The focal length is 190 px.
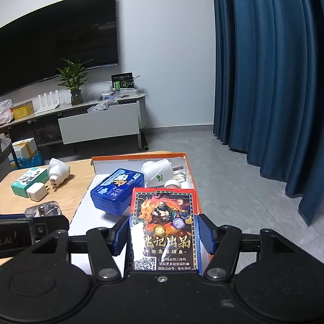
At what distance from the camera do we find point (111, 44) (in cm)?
137.2

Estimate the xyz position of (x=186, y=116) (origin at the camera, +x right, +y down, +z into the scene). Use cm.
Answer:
(24.5, -46.1, 184.3)

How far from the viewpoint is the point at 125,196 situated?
0.942ft

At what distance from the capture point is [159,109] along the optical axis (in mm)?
1783

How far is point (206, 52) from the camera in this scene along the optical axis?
1.513 meters

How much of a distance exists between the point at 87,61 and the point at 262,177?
1641 mm

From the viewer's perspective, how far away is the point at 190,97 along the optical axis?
1.738 metres

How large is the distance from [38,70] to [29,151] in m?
0.815

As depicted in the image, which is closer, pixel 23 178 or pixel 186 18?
pixel 23 178

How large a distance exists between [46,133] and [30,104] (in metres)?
0.432

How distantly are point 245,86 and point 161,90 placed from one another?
2.587 feet

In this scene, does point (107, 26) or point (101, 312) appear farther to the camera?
point (107, 26)

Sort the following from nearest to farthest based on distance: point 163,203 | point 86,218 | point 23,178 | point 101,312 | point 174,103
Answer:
point 101,312 → point 163,203 → point 86,218 → point 23,178 → point 174,103

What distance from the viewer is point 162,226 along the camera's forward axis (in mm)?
131

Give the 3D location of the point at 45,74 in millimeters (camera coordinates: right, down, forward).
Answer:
(-1086, -849, 1356)

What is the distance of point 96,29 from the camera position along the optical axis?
127.0 cm

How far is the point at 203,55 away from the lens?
1527mm
